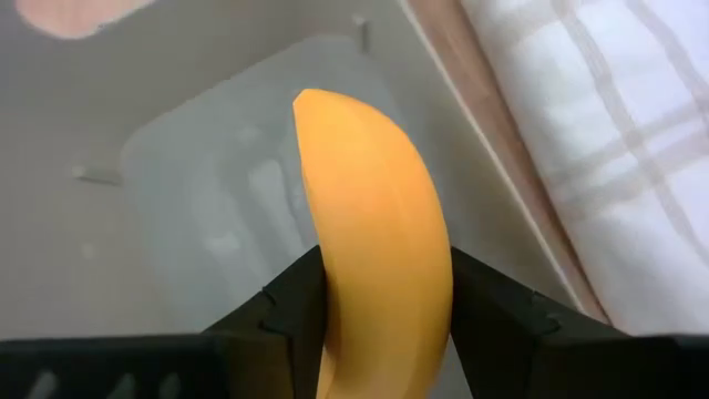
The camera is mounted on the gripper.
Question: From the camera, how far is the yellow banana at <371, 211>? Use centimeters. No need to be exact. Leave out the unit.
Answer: 8

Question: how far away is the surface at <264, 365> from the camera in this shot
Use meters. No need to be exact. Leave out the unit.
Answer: 0.05

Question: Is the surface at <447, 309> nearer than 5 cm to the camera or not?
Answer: no

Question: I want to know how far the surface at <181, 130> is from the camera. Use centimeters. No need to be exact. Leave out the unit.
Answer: 15

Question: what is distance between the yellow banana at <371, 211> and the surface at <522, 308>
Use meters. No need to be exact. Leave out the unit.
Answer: 0.04

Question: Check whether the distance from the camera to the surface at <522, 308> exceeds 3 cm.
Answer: yes

